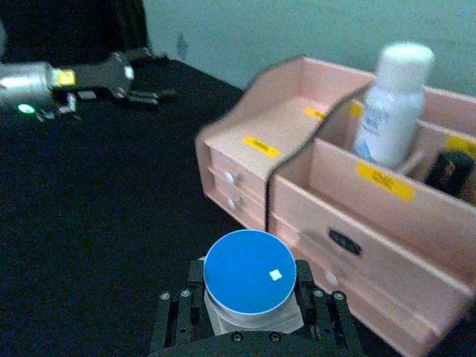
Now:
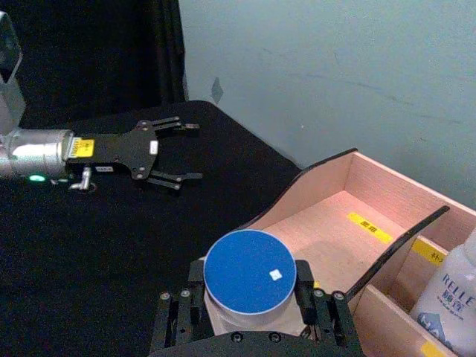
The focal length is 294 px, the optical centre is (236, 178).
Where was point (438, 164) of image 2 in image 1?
[374, 64]
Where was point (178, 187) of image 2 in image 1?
[156, 102]
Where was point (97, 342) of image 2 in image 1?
[101, 235]
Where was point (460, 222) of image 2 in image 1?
hidden
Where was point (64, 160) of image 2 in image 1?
[49, 88]
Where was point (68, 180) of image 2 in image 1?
[53, 106]
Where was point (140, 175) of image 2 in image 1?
[120, 94]
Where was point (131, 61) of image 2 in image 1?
[92, 24]
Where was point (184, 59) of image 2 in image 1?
[146, 20]
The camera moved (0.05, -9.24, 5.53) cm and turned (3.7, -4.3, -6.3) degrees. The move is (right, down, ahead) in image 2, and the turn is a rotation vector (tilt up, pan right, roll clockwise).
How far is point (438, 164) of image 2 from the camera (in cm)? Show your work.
Match in image 1: (374, 64)
Lens distortion: small
With the camera's turn undone = (374, 64) rotated by (-3.7, 4.3, 6.3) degrees = (410, 98)
Disparity in y = 98 - 164 = -66 px
Pixels from centre = 98 - 178 = -80 px
Depth = (focal length * move down - pixels from centre * move ahead) / disparity = (294 * (-9.24) - (-80) * 5.53) / (-66) = (-2716.56 - (-442.4)) / (-66) = -2274.16 / (-66) = 34.5 cm
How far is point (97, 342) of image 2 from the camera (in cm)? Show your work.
Match in image 1: (101, 235)
Lens distortion: small
With the camera's turn undone = (101, 235) rotated by (-3.7, 4.3, 6.3) degrees = (119, 239)
Disparity in y = 239 - 342 = -103 px
Pixels from centre = 239 - 178 = 61 px
Depth = (focal length * move down - pixels from centre * move ahead) / disparity = (294 * (-9.24) - 61 * 5.53) / (-103) = (-2716.56 - 337.33) / (-103) = -3053.89 / (-103) = 29.6 cm
